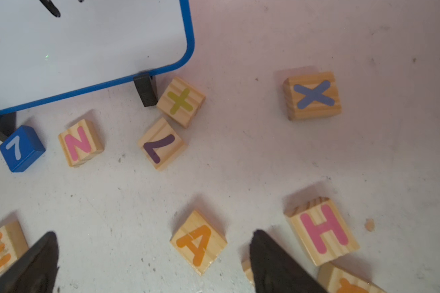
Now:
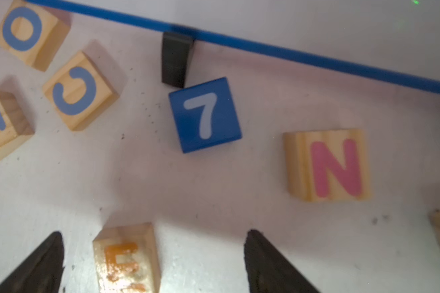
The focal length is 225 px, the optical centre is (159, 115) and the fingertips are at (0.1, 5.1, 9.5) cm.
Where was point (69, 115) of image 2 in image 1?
out of view
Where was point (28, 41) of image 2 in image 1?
out of view
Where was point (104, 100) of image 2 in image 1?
out of view
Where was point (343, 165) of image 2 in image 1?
[80, 140]
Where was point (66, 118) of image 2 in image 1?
out of view
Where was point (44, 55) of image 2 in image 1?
out of view
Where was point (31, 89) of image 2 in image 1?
out of view
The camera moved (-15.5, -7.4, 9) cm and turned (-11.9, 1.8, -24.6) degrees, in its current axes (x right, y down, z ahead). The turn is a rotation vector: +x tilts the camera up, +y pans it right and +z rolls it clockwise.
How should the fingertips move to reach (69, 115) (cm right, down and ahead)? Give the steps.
Same point in image 1: out of view, so can't triangulate
Depth by eye ≈ 12.7 cm
Right of the camera = (x − centre x) × depth ÷ focal length = (69 − 159) × 12.7 ÷ 225 = -5.1 cm
Down from the camera = (y − centre y) × depth ÷ focal length = (115 − 115) × 12.7 ÷ 225 = 0.0 cm
From the fingertips = (right, down, depth) − fingertips = (-5.1, 0.0, 12.7) − (0.1, 5.1, 9.5) = (-5.2, -5.1, 3.2) cm
Would closing now pinch that exact spot? no
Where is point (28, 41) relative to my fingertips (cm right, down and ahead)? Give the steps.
Same point in image 1: out of view, so can't triangulate
Depth by eye ≈ 13.2 cm
Right of the camera ≈ -7.7 cm
Down from the camera ≈ -4.1 cm
From the fingertips = (right, down, depth) − fingertips = (-7.7, -4.1, 13.2) − (0.1, 5.1, 9.5) = (-7.8, -9.2, 3.7) cm
Would closing now pinch that exact spot? no
